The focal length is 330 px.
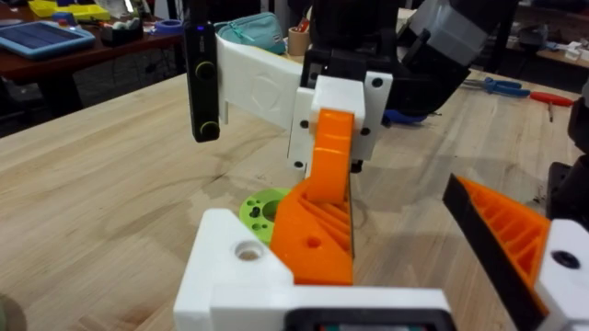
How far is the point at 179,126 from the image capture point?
55.0cm

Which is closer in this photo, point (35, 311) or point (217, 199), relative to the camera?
point (35, 311)

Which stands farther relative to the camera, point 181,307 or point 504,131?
point 504,131

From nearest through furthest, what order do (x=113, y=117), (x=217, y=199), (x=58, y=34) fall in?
(x=217, y=199) → (x=113, y=117) → (x=58, y=34)

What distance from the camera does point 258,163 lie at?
47.5 cm

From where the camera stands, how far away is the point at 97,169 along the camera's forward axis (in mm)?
443

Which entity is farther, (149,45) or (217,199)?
(149,45)

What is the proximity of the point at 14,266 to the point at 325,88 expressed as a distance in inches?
13.62

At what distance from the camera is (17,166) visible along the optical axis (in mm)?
435

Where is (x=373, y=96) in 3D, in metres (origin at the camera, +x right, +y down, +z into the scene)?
(0.051, -0.045, 0.209)

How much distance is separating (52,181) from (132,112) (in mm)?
199

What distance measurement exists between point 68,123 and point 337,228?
22.54 inches

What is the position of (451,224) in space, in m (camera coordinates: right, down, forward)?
(0.190, 0.067, 0.398)

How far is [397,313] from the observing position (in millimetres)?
68

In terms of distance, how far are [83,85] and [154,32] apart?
1.491 meters

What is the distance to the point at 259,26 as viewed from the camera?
2.727 feet

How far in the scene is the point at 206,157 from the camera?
47.7cm

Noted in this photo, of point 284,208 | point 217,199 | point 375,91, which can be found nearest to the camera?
point 284,208

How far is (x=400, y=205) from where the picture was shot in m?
0.422

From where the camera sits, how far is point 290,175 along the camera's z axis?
1.496 feet

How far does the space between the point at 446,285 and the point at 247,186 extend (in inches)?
9.89

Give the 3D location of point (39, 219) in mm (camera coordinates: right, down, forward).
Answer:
(-278, 55, 368)

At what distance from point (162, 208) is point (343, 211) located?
0.325m
